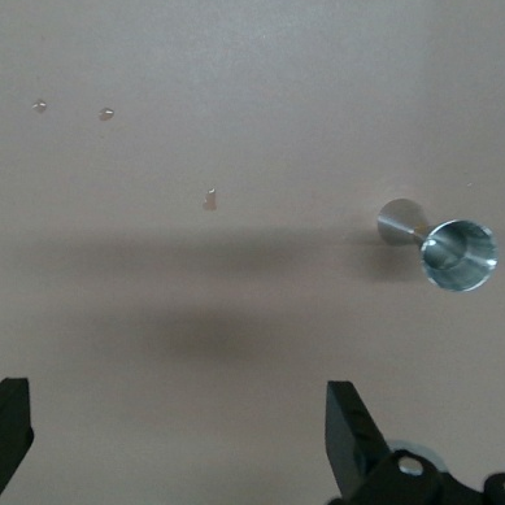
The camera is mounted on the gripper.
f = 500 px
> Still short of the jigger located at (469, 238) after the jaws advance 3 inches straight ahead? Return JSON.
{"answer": true}
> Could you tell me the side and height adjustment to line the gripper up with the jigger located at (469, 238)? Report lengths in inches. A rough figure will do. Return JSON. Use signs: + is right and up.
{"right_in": 7, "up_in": 1}
